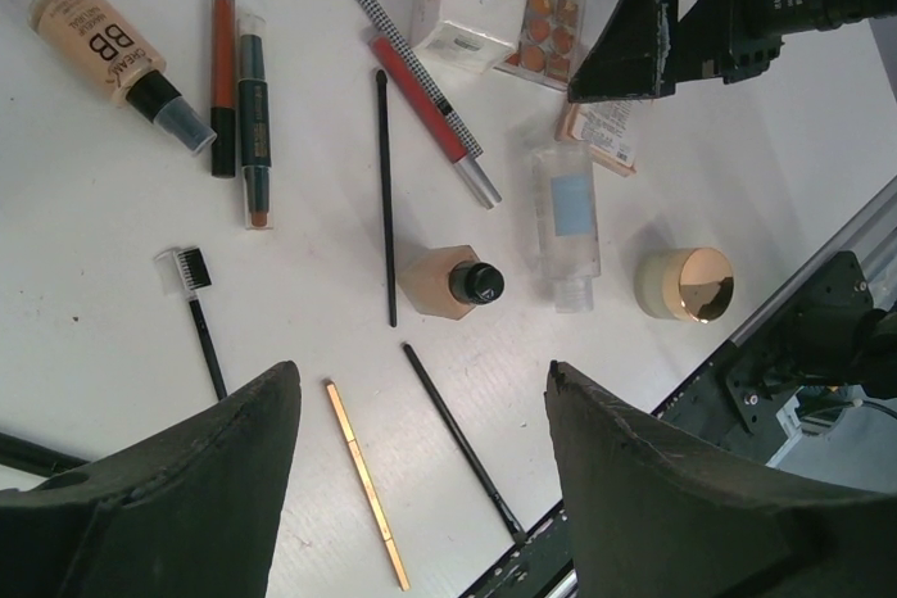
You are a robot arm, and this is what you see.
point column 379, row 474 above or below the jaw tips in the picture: Below
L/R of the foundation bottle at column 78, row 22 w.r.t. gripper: Left
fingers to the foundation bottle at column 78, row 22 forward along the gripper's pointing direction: 195 mm
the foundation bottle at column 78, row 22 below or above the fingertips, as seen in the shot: Above
